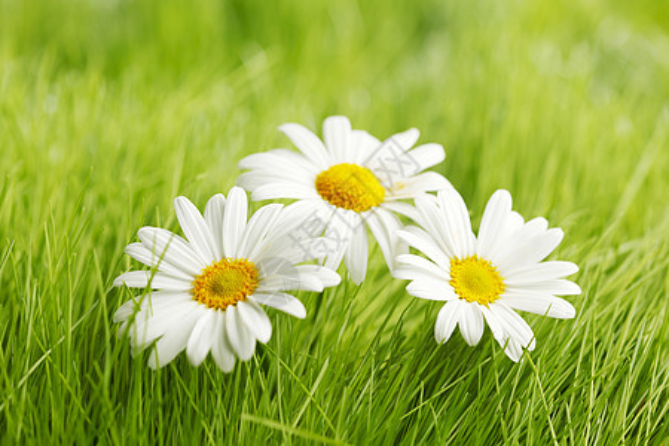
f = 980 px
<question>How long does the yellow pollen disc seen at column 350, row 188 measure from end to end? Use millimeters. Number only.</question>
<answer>17</answer>
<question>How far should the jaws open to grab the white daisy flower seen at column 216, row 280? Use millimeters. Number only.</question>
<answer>44</answer>
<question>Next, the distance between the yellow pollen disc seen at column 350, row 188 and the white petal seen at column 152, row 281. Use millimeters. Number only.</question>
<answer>53</answer>
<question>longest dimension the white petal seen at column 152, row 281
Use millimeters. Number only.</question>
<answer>16</answer>
